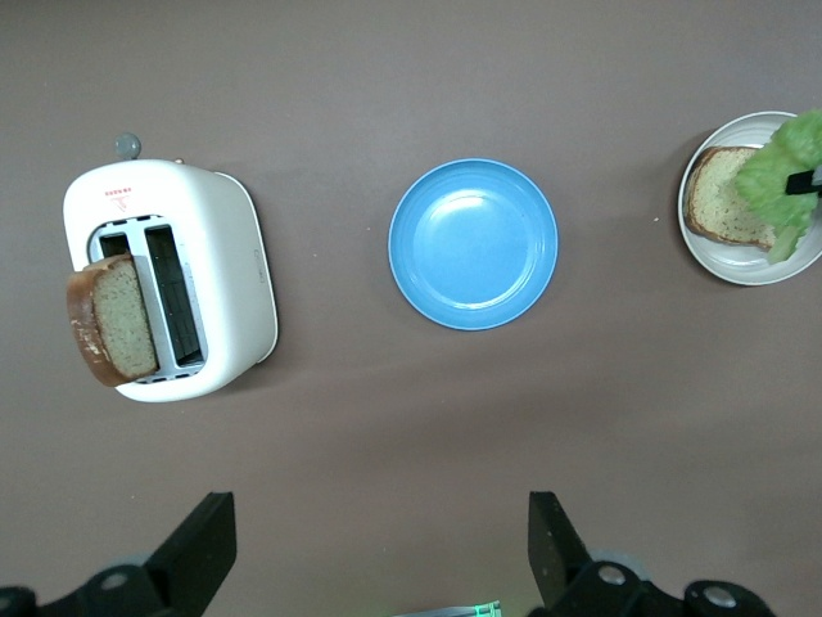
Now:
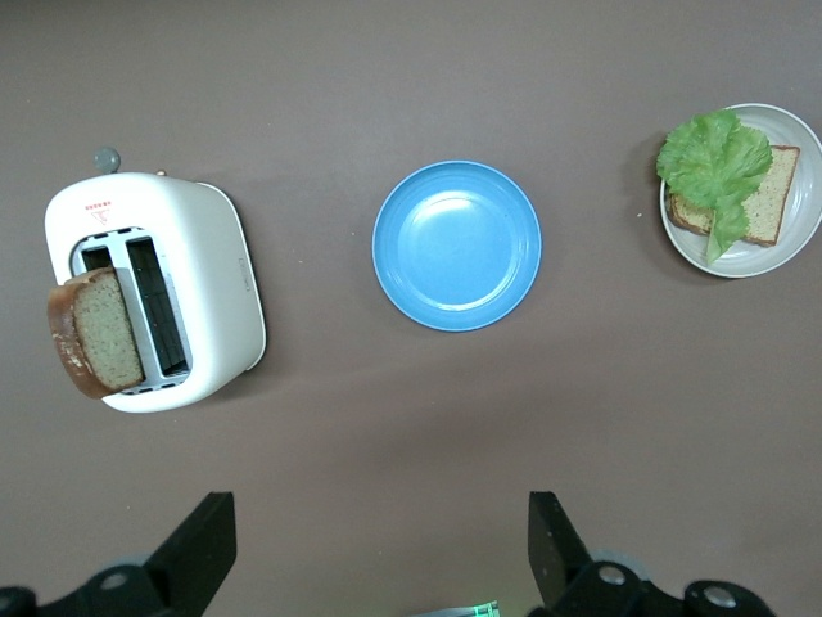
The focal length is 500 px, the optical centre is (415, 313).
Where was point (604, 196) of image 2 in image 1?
[621, 199]
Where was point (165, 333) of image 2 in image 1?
[179, 323]
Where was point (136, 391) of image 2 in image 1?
[150, 380]
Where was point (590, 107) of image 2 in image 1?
[611, 109]
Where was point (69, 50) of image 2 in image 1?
[89, 34]
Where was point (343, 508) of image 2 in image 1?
[349, 504]
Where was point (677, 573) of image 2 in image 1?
[677, 574]
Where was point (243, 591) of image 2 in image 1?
[245, 584]
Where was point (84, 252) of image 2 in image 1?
[101, 238]
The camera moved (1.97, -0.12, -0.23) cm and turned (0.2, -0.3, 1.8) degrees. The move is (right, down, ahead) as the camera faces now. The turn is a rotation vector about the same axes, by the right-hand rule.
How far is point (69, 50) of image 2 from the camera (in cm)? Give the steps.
Same point in image 1: (89, 34)
Lens distortion: small
Without the rotation = (89, 34) rotated by (-0.2, 0.3, -1.8) degrees = (85, 48)
Parallax in x = 85 - 69 = 16 px
Pixels from centre = 85 - 415 = -330 px
Depth = (focal length * move right - pixels from centre * move ahead) / parallax = (500 * 1.97 - (-330) * (-0.23)) / 16 = (985 - 75.9) / 16 = 909.1 / 16 = 56.8 cm
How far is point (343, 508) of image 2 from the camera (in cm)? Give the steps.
Same point in image 1: (349, 504)
Lens distortion: small
Without the rotation = (349, 504) rotated by (-0.2, 0.3, -1.8) degrees = (358, 508)
Parallax in x = 358 - 343 = 15 px
Pixels from centre = 358 - 415 = -57 px
Depth = (focal length * move right - pixels from centre * move ahead) / parallax = (500 * 1.97 - (-57) * (-0.23)) / 15 = (985 - 13.11) / 15 = 971.89 / 15 = 64.8 cm
